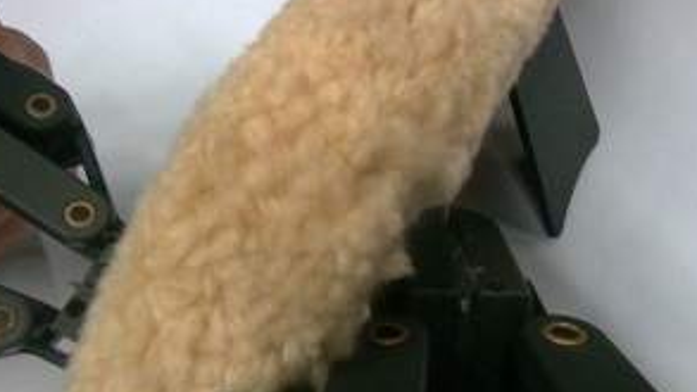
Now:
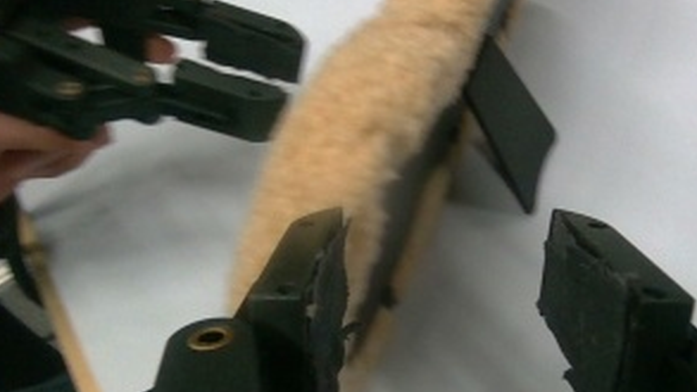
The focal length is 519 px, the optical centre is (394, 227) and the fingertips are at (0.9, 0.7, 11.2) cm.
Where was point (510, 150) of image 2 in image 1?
[546, 157]
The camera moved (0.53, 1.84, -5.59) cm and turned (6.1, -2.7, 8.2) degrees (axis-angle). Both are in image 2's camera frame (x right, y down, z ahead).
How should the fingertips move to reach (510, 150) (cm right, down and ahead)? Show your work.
Same point in image 1: (546, 157)
Lens distortion: small
Corrected for the turn = (546, 157) rotated by (-6.1, 2.7, -8.2) degrees = (563, 189)
Parallax in x = 563 - 510 = 53 px
Pixels from centre = 563 - 394 = 169 px
Depth = (focal length × move right - pixels from centre × move ahead) / parallax = (519 × 0.53 - 169 × (-5.59)) / 53 = (275.07 - (-944.71)) / 53 = 1219.78 / 53 = 23.0 cm
Right of the camera = (x - centre x) × depth / focal length = (510 - 394) × 23.0 / 519 = 5.1 cm
Down from the camera = (y - centre y) × depth / focal length = (150 - 227) × 23.0 / 519 = -3.4 cm
From the fingertips = (right, down, depth) - fingertips = (5.1, -3.4, 23.0) - (0.9, 0.7, 11.2) = (4.2, -4.1, 11.8) cm
Between the fingers? no
